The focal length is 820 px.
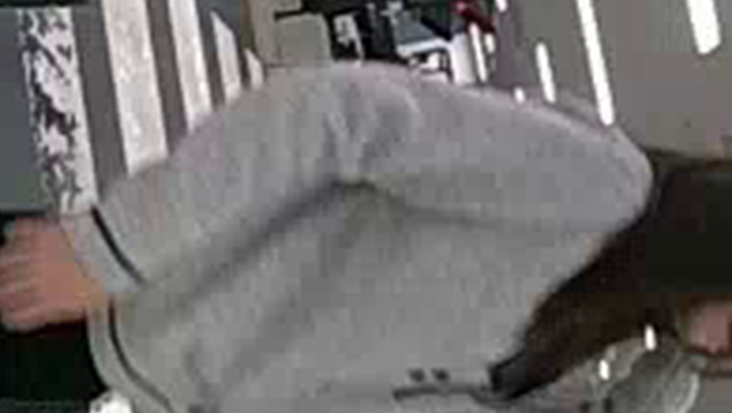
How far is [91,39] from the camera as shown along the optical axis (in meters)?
3.056

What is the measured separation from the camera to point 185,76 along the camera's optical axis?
4.266 meters

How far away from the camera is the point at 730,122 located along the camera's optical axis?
4065 millimetres

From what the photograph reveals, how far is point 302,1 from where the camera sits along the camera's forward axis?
7.134 metres

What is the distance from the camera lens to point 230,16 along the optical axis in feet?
18.521

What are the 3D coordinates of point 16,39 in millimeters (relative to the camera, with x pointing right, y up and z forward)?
(-1057, 506, 2463)

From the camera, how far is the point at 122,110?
3.251 m

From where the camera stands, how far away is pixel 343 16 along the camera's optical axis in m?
9.176

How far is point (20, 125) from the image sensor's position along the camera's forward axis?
2.403 m

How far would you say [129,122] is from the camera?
329.2cm
